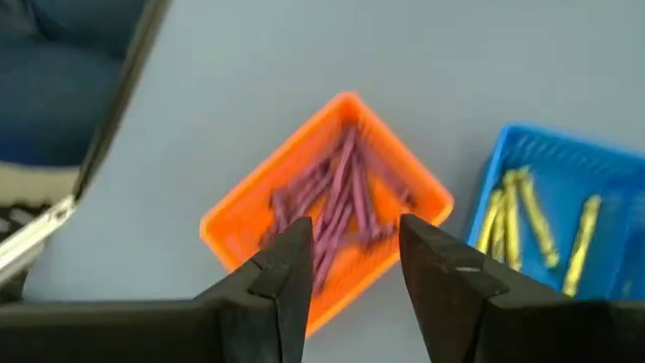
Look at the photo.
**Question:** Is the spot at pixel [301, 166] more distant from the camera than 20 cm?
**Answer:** Yes

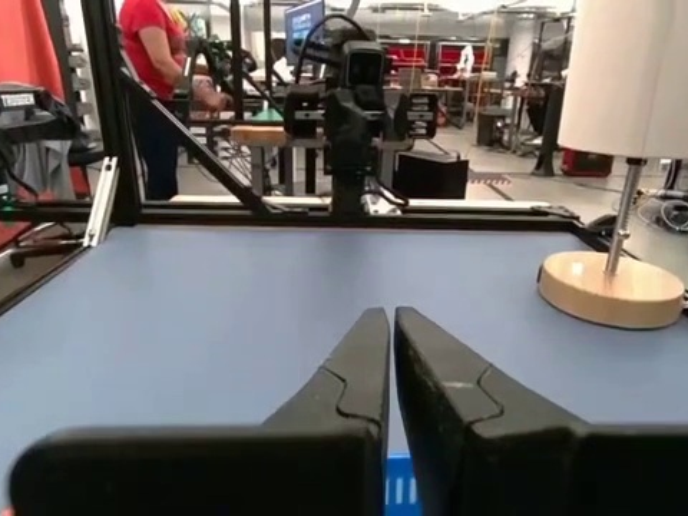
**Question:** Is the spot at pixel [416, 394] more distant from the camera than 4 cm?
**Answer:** Yes

